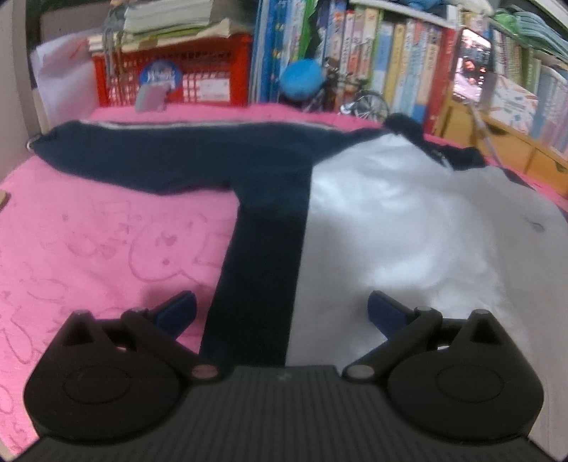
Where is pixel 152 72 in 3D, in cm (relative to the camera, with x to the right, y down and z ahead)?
(-26.3, -31.5, 41.9)

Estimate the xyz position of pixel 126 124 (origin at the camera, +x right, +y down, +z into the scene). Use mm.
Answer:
(-252, -170, 350)

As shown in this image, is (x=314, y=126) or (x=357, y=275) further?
(x=314, y=126)

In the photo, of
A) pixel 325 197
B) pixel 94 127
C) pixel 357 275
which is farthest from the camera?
pixel 94 127

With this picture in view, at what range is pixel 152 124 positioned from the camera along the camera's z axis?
34.5 cm

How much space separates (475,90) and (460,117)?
0.084m

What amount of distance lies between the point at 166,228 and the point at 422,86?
0.497m

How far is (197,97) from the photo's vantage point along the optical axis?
44.5 cm

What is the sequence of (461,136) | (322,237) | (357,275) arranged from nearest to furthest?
(357,275)
(322,237)
(461,136)

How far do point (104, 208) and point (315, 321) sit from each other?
0.218 metres

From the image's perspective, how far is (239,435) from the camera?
4.1 cm

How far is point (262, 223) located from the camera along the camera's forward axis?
192 millimetres

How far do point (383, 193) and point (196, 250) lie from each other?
169 millimetres

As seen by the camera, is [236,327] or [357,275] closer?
[236,327]

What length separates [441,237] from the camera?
194 millimetres

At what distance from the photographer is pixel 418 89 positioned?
1.357 feet

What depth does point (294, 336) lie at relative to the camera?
133 millimetres

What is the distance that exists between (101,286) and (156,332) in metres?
0.119

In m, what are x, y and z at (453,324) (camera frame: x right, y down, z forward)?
(0.064, 0.036, 0.082)

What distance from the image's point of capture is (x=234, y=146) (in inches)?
10.78

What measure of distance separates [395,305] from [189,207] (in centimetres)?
18.5

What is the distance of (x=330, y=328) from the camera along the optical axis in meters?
0.137

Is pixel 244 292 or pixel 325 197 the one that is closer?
pixel 244 292
